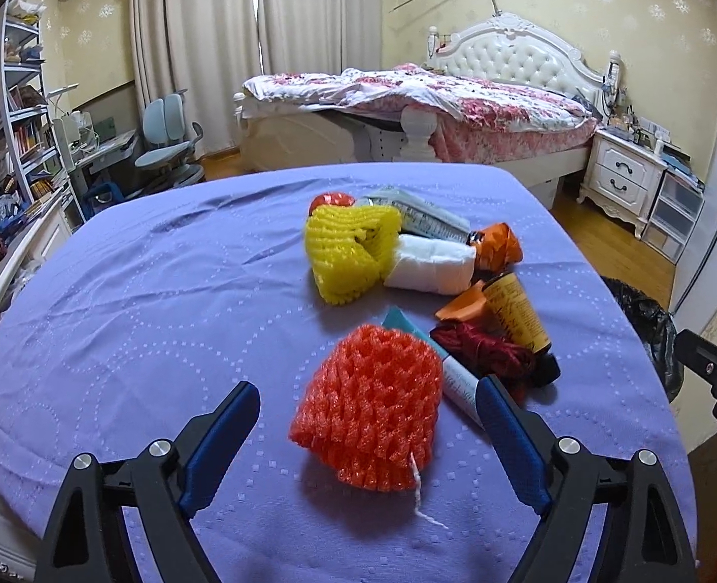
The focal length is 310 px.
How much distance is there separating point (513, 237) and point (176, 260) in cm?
30.8

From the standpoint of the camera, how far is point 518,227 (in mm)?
285

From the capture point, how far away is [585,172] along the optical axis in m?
1.595

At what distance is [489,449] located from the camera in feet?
0.443

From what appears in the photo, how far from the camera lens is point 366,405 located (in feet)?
0.372

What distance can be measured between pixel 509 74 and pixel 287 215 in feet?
8.685

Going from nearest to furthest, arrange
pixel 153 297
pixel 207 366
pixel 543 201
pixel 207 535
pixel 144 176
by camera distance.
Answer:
pixel 207 535, pixel 207 366, pixel 153 297, pixel 543 201, pixel 144 176

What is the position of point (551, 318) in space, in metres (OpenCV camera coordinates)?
(0.140, 0.019, 0.195)

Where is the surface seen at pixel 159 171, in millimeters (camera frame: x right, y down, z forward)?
(-1683, -1020, 2101)

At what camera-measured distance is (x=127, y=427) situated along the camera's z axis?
0.474 feet

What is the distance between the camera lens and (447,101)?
0.721m

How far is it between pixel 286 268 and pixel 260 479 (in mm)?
169

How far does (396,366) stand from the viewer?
122 mm

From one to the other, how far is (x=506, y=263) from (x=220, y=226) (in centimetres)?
29.1

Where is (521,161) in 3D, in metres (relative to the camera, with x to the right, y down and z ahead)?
(0.657, -0.534, 1.061)

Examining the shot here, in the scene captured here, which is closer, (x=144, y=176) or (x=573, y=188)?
(x=573, y=188)

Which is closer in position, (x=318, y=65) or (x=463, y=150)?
(x=463, y=150)

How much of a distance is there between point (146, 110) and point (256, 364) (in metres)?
2.592

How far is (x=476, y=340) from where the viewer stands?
0.159 meters

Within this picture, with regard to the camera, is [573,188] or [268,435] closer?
[268,435]

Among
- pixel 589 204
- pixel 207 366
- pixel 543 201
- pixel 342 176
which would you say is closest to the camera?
pixel 207 366

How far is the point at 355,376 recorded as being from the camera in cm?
12.1

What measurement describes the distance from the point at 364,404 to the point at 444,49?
330.6 centimetres
